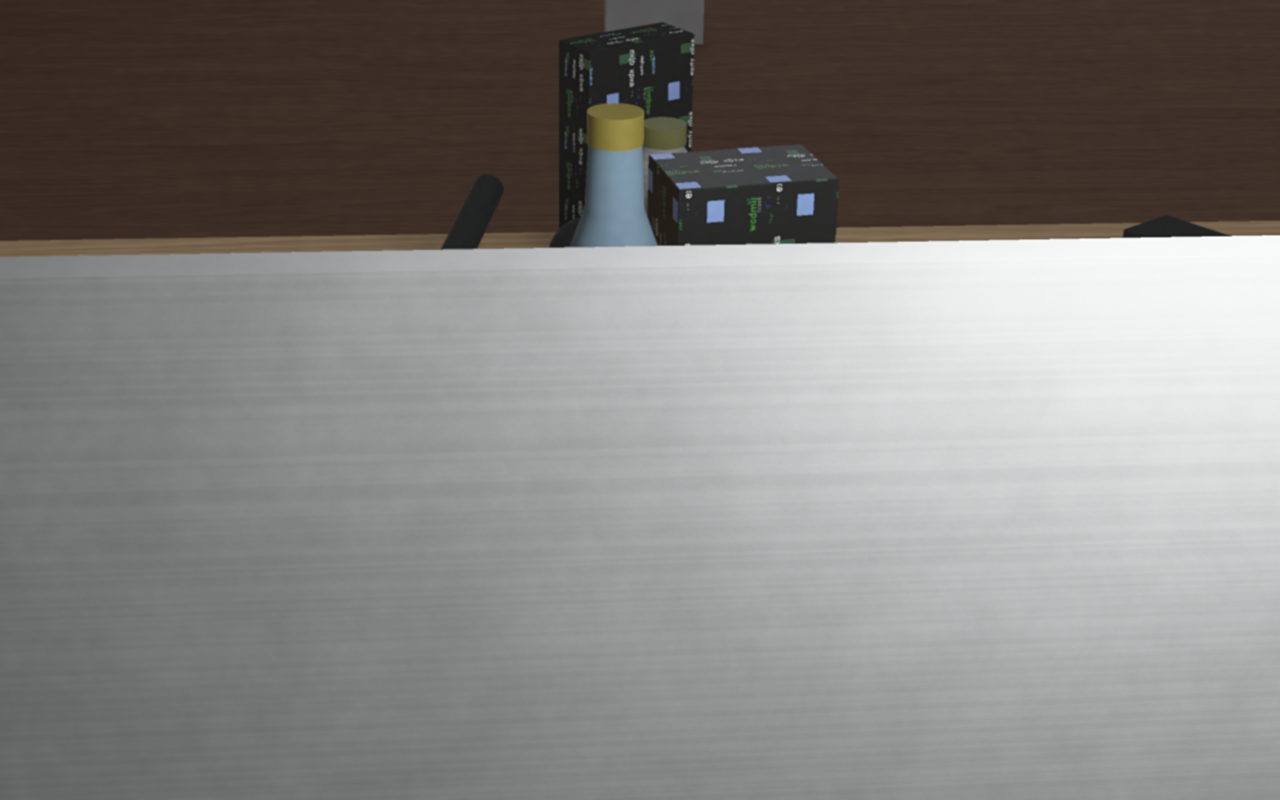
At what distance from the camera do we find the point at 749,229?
1.27 metres

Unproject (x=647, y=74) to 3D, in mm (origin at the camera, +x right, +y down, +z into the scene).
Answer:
(5, -228, 1538)

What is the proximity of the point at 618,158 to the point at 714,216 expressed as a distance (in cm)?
12.3

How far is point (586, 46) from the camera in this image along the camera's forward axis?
1513mm

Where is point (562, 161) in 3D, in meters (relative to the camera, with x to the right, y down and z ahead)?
(-0.055, -0.169, 1.561)

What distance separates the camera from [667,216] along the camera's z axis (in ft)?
4.19

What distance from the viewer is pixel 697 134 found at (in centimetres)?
413.3

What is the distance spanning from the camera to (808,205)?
50.11 inches

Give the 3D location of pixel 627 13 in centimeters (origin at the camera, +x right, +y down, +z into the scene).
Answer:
(-2.6, -81.8, 465.7)

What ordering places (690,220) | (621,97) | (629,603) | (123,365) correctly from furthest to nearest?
(621,97) → (690,220) → (629,603) → (123,365)

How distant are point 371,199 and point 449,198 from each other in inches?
5.24

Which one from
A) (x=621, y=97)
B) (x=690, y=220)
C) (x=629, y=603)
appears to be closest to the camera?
(x=629, y=603)

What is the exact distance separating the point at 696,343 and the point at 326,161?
326.8 cm

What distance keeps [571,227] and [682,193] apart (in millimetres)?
275

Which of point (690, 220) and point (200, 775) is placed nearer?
point (200, 775)

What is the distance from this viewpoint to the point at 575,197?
155.8 centimetres

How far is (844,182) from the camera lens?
153.26 inches

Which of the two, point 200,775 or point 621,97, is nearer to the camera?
point 200,775

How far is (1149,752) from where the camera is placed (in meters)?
0.85

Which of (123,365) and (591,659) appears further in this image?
(591,659)

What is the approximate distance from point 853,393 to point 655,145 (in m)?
0.69

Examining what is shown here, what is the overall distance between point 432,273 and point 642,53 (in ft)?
2.67

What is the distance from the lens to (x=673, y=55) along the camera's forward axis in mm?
1545
